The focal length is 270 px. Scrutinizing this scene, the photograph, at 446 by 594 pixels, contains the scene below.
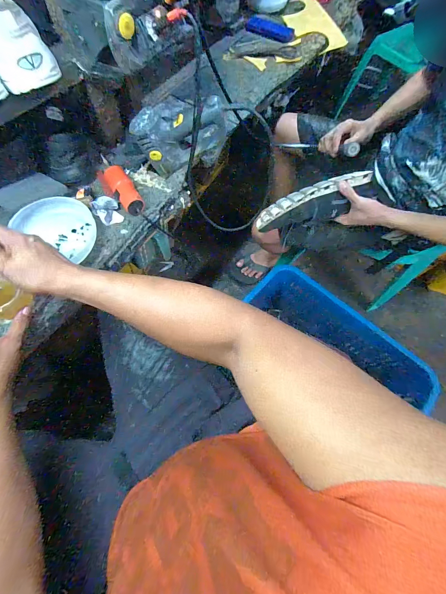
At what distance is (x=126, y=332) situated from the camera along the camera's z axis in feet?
1.681

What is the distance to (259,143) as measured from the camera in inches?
34.71

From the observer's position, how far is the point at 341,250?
0.780 m

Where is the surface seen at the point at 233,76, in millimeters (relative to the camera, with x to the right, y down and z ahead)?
(31, -651, 738)

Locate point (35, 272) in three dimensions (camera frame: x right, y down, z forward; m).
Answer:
(-0.232, -0.032, 0.318)

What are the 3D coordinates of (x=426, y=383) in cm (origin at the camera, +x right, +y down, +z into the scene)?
(50.1, 20.7, 75.1)

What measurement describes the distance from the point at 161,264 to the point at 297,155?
0.613 m

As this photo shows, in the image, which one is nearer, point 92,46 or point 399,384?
point 92,46

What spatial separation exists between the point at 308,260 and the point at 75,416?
0.694 m

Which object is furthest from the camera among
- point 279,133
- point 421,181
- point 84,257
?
point 279,133

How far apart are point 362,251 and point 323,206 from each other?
0.215 metres

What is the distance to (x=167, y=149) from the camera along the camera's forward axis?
1.799 feet

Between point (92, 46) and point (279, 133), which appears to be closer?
point (92, 46)

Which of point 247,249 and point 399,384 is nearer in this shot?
point 399,384

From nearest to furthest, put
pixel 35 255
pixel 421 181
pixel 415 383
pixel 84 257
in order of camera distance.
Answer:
pixel 35 255
pixel 84 257
pixel 421 181
pixel 415 383

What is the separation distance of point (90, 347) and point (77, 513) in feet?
0.737

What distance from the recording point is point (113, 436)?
445 millimetres

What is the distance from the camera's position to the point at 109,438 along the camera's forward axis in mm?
443

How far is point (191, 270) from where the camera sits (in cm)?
108.7

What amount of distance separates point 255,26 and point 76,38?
695 millimetres

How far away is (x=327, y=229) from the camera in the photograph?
2.338ft

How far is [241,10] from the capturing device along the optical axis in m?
0.811

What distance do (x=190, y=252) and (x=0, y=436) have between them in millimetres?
817
